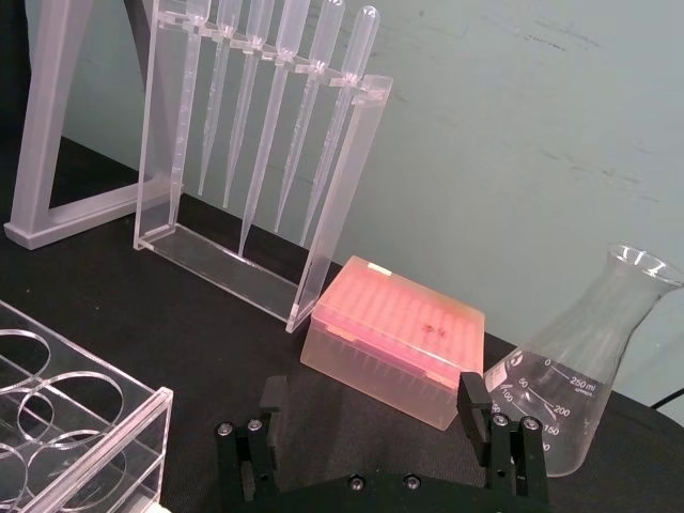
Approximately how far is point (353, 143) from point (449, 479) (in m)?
0.211

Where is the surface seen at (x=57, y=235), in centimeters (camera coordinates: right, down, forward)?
(-21.8, -1.7, 32.0)

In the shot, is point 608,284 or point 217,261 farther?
point 217,261

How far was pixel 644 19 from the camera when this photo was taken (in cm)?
50.4

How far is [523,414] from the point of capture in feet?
0.850

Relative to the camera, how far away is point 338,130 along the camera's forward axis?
0.271 metres

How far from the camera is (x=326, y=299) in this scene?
10.90 inches

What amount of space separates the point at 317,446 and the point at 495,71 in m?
0.539

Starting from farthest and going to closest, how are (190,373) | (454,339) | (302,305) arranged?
(302,305) → (454,339) → (190,373)

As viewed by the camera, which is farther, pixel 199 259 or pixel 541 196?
pixel 541 196

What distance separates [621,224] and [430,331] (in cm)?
48.2

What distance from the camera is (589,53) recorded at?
53.3cm

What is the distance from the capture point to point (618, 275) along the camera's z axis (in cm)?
23.5

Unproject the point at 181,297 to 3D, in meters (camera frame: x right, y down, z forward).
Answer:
(-0.120, 0.030, 0.315)

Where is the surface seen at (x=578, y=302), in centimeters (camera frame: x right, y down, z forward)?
(14.8, 2.9, 26.1)

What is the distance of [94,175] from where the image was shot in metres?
0.428

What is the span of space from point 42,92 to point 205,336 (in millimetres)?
194

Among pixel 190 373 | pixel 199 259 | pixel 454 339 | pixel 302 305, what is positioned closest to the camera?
pixel 190 373

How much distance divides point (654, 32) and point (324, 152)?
1.626ft

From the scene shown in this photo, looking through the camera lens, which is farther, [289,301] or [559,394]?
[289,301]

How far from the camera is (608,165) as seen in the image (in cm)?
57.7

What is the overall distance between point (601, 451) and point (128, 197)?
1.453 feet

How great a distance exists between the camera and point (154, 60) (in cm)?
27.8
